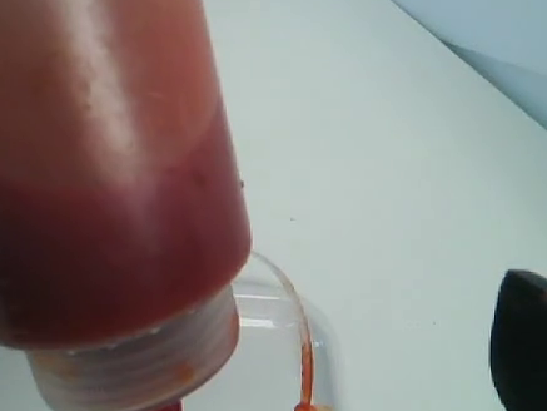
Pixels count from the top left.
Q1. In the picture from the camera on the wrist, what's the up/down difference between the bottle at (x=36, y=30) and the gripper's direction line? Roughly is fine. Use a full sentence.
A1. For the arm to point straight at the bottle at (x=36, y=30), its up/down shift in the gripper's own frame is 0.06 metres up.

Q2. Give the lateral move that would center the gripper on the bottle at (x=36, y=30). Roughly is fine. Use a full sentence.
A2. To be in line with the bottle at (x=36, y=30), the fingertips should slide 0.03 metres to the left.

